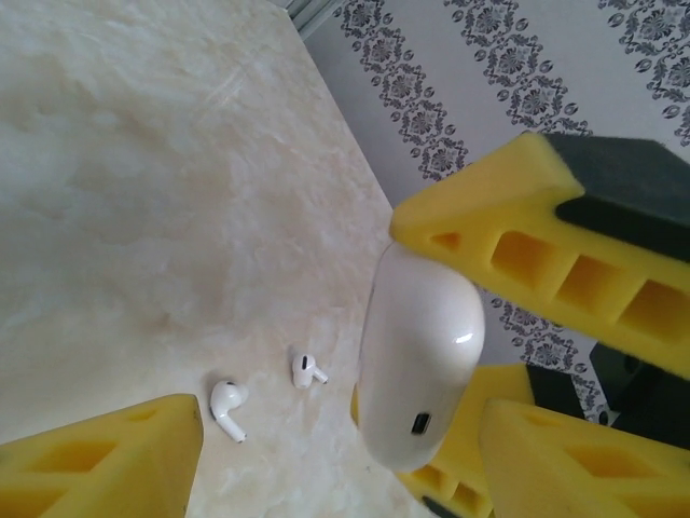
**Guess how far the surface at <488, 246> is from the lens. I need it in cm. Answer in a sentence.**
The z-distance from the camera to the surface at <488, 246> is 8.1 centimetres.

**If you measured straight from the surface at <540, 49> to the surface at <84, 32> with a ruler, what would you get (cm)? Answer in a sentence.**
The distance from the surface at <540, 49> to the surface at <84, 32> is 48.3 centimetres.

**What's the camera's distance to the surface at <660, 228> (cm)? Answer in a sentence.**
From the viewpoint of this photo, the surface at <660, 228> is 6.5 centimetres away.

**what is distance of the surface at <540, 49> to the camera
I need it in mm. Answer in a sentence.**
Relative to the camera, the surface at <540, 49> sits at a depth of 505 millimetres.

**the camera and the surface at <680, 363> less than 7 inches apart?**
yes

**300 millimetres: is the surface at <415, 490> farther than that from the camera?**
no

